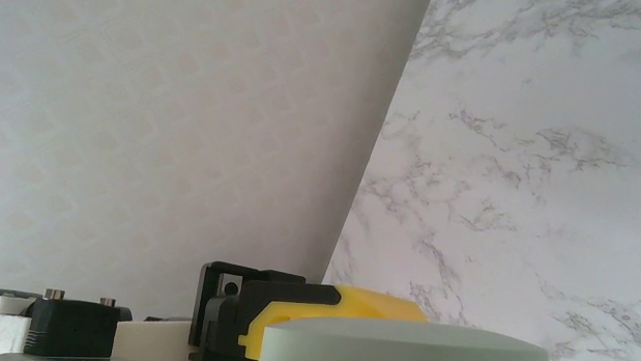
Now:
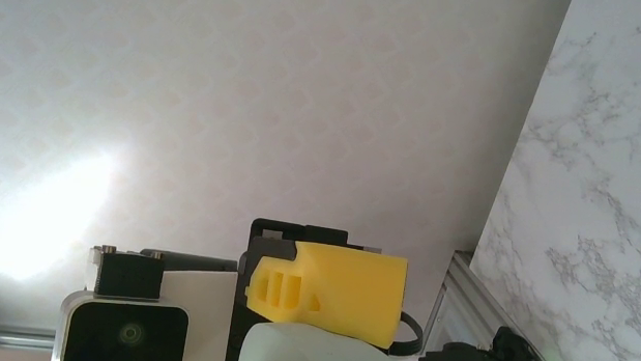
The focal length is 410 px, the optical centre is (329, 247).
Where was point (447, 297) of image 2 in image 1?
hidden
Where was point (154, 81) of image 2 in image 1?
out of view
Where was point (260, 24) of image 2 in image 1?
[98, 37]
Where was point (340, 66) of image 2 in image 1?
[190, 99]
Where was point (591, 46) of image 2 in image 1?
[416, 121]
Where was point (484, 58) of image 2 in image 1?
[329, 115]
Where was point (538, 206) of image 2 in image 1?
[376, 254]
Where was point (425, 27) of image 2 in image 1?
[277, 77]
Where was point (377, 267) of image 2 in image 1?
moved
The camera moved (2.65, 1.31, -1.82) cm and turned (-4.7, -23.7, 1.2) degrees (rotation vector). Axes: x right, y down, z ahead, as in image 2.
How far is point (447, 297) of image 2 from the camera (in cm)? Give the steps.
Match in image 1: hidden, so can't triangulate
Estimated depth ≈ 77.7 cm
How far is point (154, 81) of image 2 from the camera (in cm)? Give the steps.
Match in image 1: out of view, so can't triangulate
Estimated depth ≈ 58.5 cm
